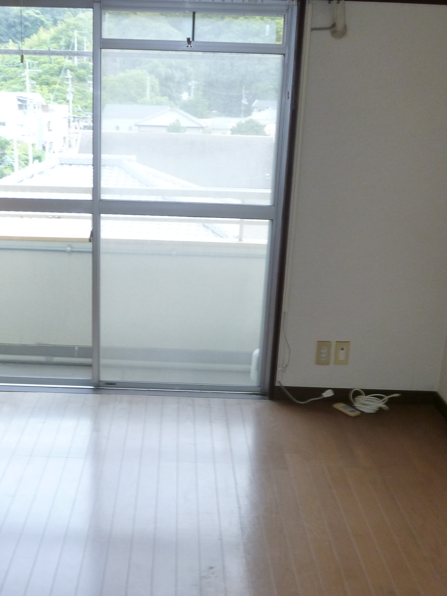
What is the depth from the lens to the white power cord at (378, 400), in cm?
371.5
